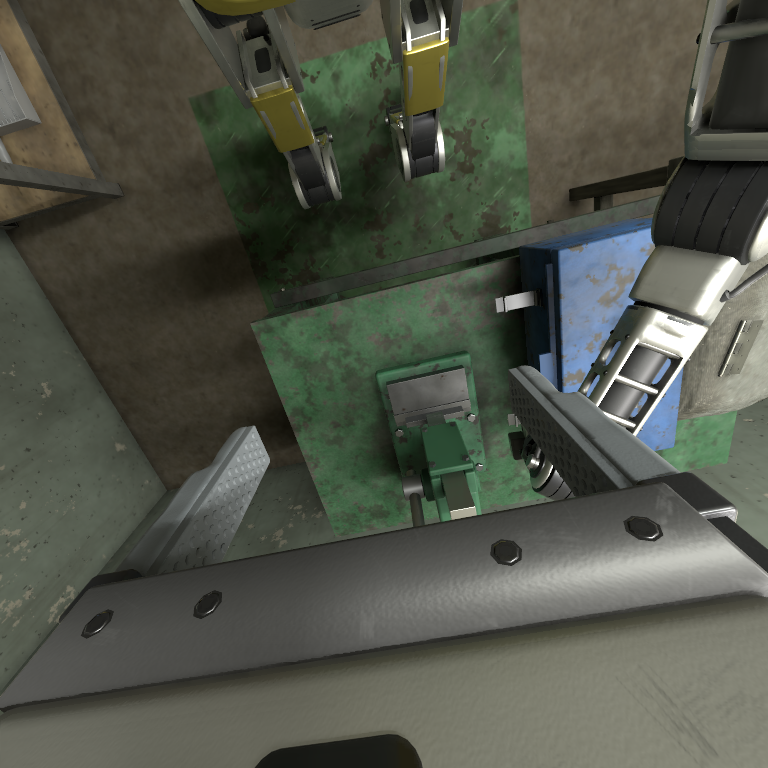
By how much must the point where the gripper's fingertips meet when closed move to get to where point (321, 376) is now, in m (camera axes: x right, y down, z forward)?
(-0.134, -0.031, 0.590)

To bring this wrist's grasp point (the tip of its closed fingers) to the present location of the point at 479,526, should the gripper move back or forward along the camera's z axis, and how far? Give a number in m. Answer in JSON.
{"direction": "back", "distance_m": 0.092}

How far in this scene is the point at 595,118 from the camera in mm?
1113

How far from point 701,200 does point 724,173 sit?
0.020 meters

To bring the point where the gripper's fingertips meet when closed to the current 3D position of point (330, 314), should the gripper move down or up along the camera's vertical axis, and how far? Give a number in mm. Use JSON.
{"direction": "up", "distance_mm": 153}

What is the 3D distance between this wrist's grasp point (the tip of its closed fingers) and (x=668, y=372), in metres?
0.323

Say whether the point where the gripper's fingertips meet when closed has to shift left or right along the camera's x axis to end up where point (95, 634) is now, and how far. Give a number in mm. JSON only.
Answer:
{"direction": "left", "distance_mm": 48}

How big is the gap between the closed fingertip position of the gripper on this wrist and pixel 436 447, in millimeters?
400

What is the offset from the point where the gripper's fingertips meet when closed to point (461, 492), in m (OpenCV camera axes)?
(0.102, 0.127, 0.298)

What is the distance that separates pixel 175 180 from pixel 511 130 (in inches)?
44.56

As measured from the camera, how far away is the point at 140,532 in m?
1.445

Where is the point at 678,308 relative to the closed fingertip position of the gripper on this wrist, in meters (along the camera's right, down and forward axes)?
(0.257, -0.080, 0.148)

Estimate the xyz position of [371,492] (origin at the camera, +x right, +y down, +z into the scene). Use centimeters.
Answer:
(-3.2, 27.4, 87.0)

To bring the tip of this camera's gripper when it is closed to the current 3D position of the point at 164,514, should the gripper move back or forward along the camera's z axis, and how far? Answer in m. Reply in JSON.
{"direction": "back", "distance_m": 0.045}

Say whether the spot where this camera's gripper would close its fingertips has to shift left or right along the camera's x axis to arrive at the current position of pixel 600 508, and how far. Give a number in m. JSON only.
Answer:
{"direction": "right", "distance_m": 0.037}

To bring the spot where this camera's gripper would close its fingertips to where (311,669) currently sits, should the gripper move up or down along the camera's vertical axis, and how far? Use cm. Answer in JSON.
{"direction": "down", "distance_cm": 2.3}

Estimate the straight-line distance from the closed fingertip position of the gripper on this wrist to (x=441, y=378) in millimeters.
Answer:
553

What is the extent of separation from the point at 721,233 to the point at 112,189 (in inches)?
60.50

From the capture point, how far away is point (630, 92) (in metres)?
1.087

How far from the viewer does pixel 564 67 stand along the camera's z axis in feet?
3.479
